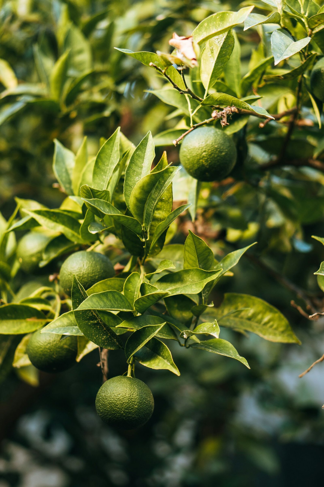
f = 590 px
I'd like to know the width of the green leaf at (252, 318). (Unit: mm) Tell me briefly. -> The green leaf at (252, 318): about 34 mm.
check: width of the round green fruit at (125, 402) < 22 mm? Answer yes or no. -> No.
Camera-wise, the green leaf at (252, 318) or the round green fruit at (125, 402), which is closer? Tell me briefly. -> The closer one is the round green fruit.
What is the length of the green leaf at (252, 318) at its widest or tallest, whichever is longer? (Unit: mm) Tell me briefly. -> I'd say 99 mm.
